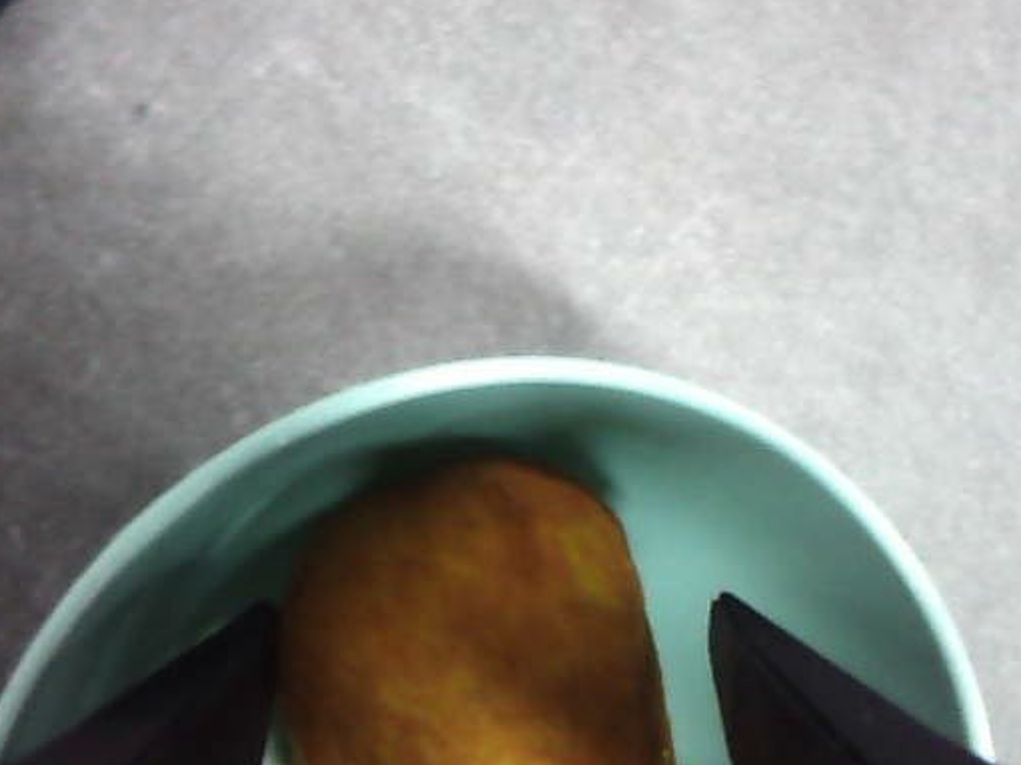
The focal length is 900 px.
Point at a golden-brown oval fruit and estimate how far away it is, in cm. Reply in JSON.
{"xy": [472, 676], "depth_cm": 10.5}
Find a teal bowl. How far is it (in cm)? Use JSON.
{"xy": [726, 504], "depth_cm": 12.9}
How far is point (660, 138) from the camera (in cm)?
16.7
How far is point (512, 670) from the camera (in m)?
0.106
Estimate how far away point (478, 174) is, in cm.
15.9
